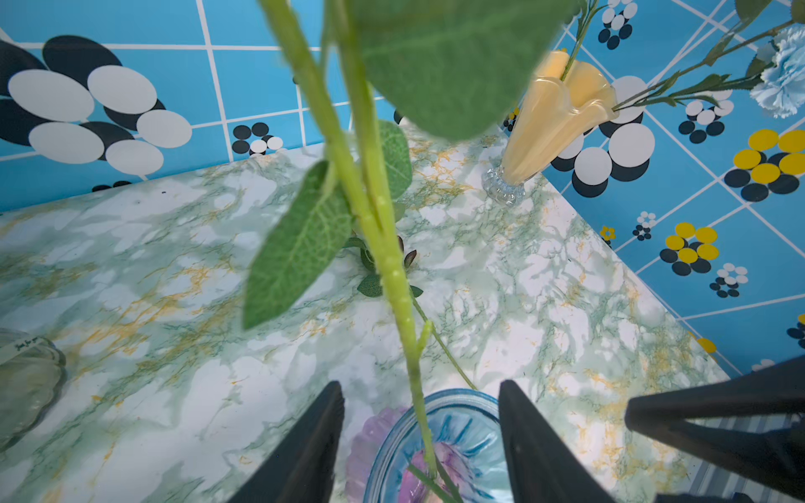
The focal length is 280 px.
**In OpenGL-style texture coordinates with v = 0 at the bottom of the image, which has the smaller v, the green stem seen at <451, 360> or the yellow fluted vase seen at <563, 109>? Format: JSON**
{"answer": "the green stem"}

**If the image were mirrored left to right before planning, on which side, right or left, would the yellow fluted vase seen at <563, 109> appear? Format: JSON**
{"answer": "left"}

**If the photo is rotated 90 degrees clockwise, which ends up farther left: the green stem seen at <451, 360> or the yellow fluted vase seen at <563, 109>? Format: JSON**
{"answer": "the green stem"}

